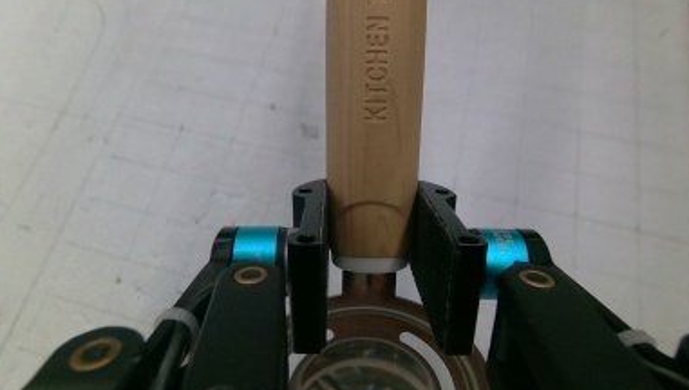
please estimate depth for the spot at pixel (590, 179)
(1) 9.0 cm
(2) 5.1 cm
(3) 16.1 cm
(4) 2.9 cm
3
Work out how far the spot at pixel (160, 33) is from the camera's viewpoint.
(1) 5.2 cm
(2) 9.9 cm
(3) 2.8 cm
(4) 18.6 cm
4
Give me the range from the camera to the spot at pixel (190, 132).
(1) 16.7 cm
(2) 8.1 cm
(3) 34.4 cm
1
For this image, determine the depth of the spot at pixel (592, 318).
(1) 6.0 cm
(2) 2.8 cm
1
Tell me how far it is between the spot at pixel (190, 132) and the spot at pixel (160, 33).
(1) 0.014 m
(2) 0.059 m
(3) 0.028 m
2
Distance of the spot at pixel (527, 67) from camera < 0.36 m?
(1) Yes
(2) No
1
